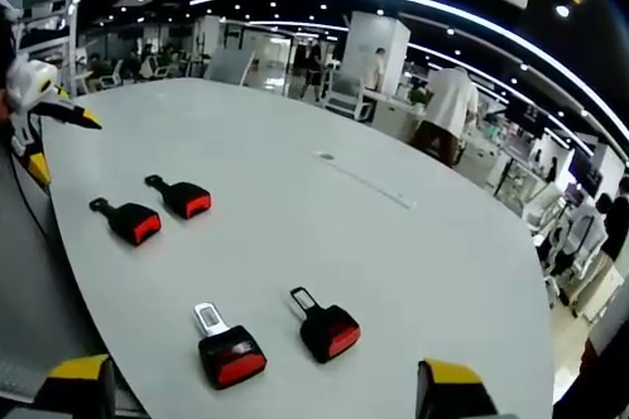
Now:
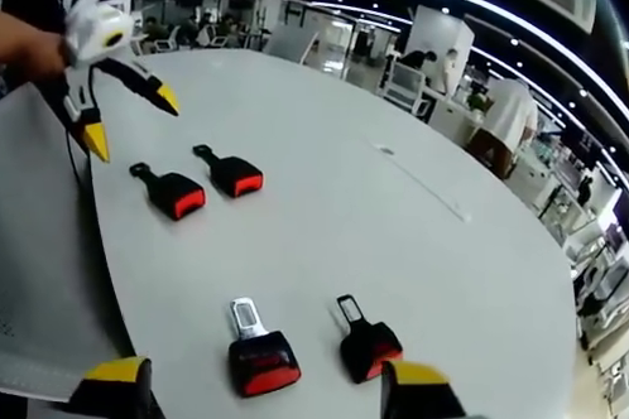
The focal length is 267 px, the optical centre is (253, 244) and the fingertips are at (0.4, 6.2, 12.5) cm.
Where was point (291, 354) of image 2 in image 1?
[254, 343]
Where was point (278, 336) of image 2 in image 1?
[240, 330]
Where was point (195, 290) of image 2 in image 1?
[161, 302]
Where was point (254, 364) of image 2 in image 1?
[222, 357]
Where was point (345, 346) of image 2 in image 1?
[304, 331]
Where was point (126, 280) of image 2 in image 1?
[98, 301]
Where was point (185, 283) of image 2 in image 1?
[151, 297]
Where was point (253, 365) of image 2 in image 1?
[221, 358]
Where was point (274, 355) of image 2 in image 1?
[239, 346]
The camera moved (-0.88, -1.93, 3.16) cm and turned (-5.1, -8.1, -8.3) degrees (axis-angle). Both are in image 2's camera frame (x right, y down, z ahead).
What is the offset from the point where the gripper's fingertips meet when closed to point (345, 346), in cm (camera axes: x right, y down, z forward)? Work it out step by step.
Same point in image 1: (304, 331)
Lens distortion: too large to triangulate
Depth ~ 22.1 cm
Right of the camera ~ 8.5 cm
Down from the camera ~ 9.4 cm
From the fingertips = (right, down, depth) - fingertips = (8.5, 9.4, 22.1) - (0.4, 6.2, 12.5) = (8.1, 3.2, 9.6) cm
Is that point where the fingertips would close? no
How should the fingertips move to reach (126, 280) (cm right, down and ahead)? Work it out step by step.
Same point in image 1: (98, 301)
Lens distortion: too large to triangulate
Depth ~ 25.1 cm
Right of the camera ~ -13.0 cm
Down from the camera ~ 3.8 cm
From the fingertips = (right, down, depth) - fingertips = (-13.0, 3.8, 25.1) - (0.4, 6.2, 12.5) = (-13.4, -2.4, 12.6) cm
Is that point where the fingertips would close? no
